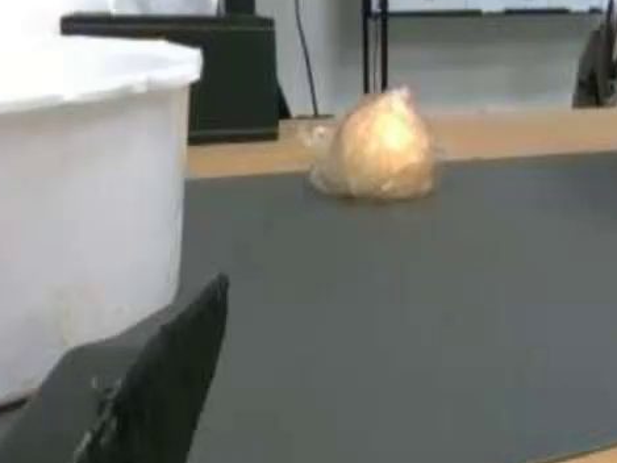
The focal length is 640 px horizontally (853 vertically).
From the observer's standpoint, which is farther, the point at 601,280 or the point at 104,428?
the point at 601,280

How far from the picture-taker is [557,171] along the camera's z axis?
1.861ft

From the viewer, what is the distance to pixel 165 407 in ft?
0.35

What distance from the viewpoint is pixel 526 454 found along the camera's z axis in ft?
0.74

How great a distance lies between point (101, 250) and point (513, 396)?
17.5cm

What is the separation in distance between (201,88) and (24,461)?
623 mm

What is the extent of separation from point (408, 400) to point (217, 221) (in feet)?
0.79

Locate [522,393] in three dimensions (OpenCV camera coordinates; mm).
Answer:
(91, 52, 259)

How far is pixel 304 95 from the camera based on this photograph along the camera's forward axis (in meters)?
3.03

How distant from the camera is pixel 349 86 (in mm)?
3088

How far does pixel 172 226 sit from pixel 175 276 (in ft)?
0.08

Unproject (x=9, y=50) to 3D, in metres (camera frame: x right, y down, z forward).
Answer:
(-0.172, -0.078, 0.420)

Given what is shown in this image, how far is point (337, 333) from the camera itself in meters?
0.31

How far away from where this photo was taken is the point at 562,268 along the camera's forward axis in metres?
0.37

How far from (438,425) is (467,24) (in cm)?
313.6

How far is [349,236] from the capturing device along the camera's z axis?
432mm

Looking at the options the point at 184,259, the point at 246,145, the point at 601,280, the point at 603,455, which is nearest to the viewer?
the point at 603,455

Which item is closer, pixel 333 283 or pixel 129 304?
pixel 129 304

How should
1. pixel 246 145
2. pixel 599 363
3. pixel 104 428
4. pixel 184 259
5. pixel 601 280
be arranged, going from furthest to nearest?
pixel 246 145 > pixel 184 259 > pixel 601 280 > pixel 599 363 > pixel 104 428

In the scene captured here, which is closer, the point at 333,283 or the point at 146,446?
the point at 146,446

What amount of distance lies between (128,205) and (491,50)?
3190 millimetres

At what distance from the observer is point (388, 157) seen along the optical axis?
486 millimetres

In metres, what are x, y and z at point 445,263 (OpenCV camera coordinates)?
(0.084, 0.015, 0.384)
